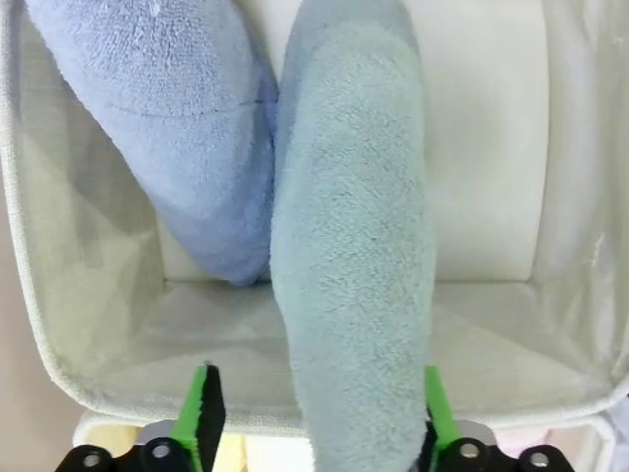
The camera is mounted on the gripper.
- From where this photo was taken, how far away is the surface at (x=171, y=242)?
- 30.0 cm.
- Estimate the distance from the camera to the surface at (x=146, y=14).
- 13.4 cm.
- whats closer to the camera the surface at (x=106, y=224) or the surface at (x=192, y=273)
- The surface at (x=106, y=224).
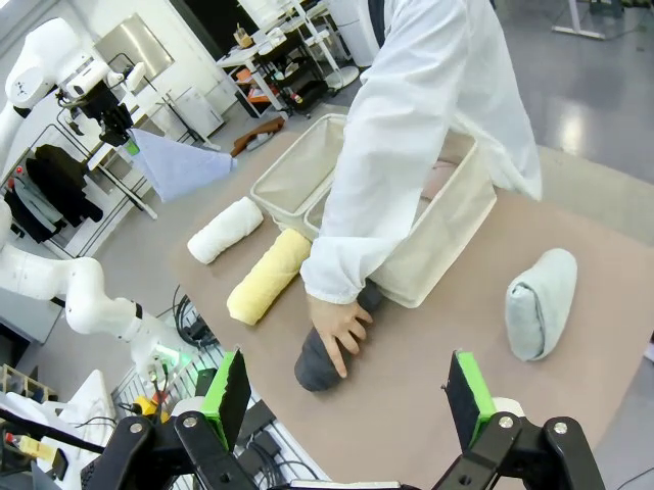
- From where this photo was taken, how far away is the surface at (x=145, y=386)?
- 98.9 cm.
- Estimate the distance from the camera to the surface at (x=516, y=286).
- 34.1 cm.
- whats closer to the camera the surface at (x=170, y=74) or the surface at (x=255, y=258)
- The surface at (x=255, y=258).
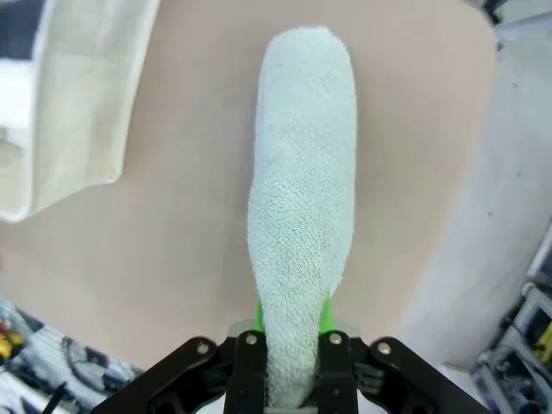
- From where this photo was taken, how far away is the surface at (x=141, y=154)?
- 31.1 cm.
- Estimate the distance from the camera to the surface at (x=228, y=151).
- 30.5 cm.
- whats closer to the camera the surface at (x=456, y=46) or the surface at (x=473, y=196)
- The surface at (x=456, y=46).
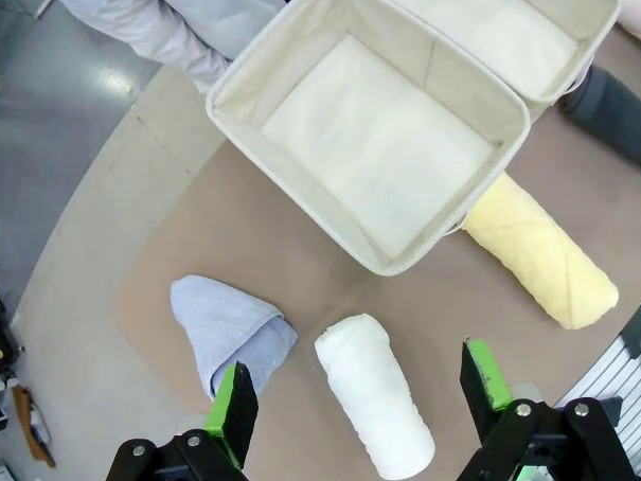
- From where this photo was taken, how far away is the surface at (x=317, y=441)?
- 49.8 cm.
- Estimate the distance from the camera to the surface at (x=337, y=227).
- 37.8 cm.
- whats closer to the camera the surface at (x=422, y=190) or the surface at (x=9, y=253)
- The surface at (x=422, y=190).
